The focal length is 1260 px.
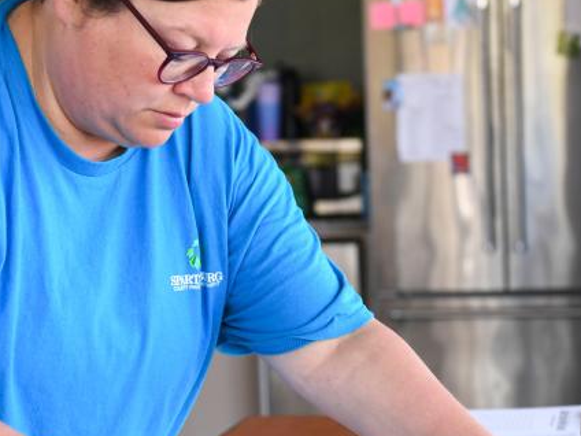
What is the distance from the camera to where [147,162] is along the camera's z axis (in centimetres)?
137

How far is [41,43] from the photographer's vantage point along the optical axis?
1.29m

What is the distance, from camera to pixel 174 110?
4.20 feet

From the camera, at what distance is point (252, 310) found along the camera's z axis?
148 cm

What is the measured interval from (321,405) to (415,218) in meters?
2.83

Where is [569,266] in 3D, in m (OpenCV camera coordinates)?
(0.94, 0.16, 4.19)

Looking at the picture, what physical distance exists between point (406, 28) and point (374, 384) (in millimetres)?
2954

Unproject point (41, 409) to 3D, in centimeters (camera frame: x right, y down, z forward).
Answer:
(-25, 19, 128)

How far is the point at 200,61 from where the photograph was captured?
4.08 feet

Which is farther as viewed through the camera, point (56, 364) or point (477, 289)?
point (477, 289)

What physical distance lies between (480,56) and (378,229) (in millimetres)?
682

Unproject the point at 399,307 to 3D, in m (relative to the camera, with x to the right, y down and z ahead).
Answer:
(0.38, 0.31, 4.34)

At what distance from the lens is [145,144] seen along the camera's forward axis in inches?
51.8

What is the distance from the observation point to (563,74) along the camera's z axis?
4.13 metres

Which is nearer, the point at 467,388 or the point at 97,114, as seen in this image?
the point at 97,114

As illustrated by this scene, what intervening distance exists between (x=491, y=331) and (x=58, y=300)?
3.14m

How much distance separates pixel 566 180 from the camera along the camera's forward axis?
4.16m

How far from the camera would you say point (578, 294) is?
4.22 meters

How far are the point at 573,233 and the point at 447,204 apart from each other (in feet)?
1.44

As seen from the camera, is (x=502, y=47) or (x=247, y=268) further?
(x=502, y=47)

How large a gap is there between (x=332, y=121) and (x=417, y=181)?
1.90 ft
